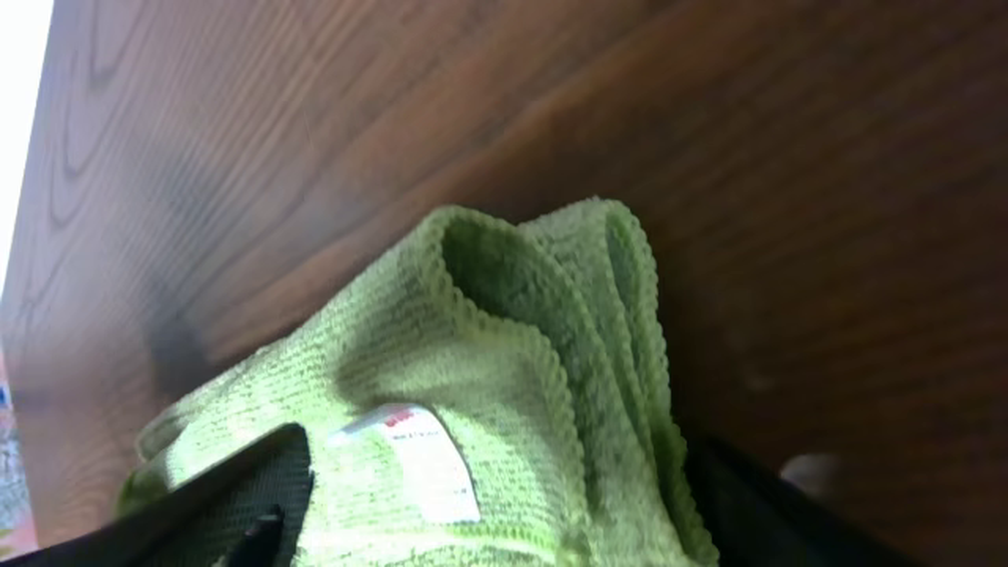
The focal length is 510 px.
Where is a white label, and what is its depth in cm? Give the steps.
Position in the image: (435, 473)
Edge pixels: (365, 415), (476, 503)
Apparent size = sqrt((476 - 365)**2 + (503 - 415)**2) = 142 px
Actual size ~ 3.2 cm
Distance from the camera = focal length * actual size / apparent size = 510 * 3.2 / 142 = 11.5 cm
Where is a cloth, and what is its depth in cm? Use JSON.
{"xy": [492, 328], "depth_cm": 8.4}
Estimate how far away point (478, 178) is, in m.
0.12
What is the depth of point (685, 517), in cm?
8.6
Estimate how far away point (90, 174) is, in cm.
34.8
